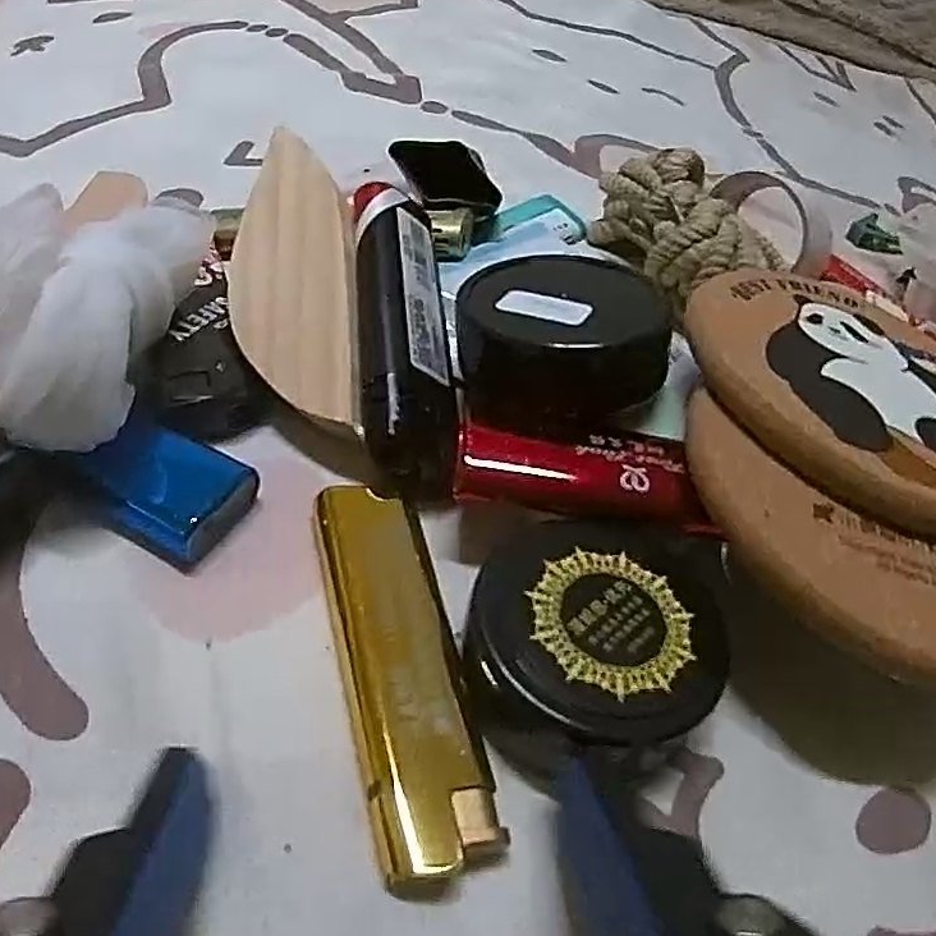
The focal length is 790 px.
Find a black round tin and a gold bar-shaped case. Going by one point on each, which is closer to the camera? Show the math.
Black round tin: pixel (559, 338), depth ≈ 15.3 cm
Gold bar-shaped case: pixel (423, 765), depth ≈ 12.5 cm
Compare the depths: 12.5 < 15.3
Closer to the camera: gold bar-shaped case
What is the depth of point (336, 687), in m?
0.137
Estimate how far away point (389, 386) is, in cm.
15.9
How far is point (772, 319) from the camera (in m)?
0.164
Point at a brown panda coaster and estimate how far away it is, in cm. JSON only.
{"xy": [829, 379], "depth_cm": 14.9}
